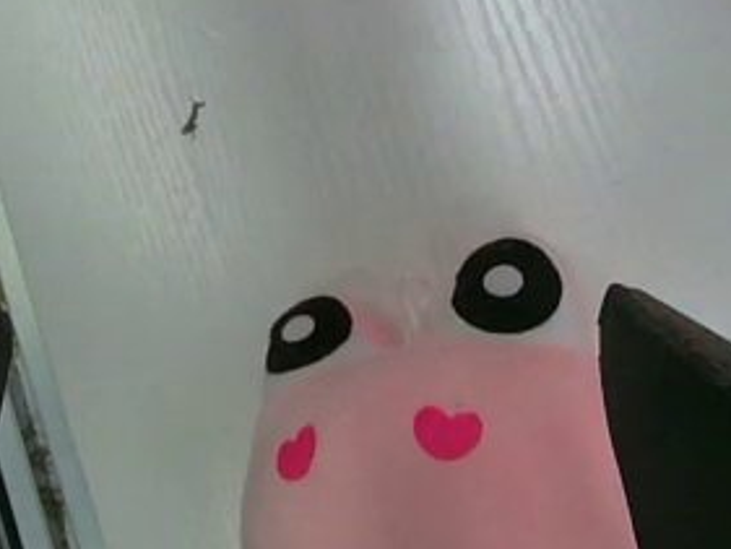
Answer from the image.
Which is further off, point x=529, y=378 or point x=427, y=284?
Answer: point x=427, y=284
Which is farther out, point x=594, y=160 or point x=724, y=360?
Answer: point x=594, y=160
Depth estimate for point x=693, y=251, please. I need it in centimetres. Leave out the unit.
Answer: 31.0
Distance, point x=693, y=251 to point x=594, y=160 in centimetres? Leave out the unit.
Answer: 4.0
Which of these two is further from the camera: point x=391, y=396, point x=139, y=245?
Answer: point x=139, y=245
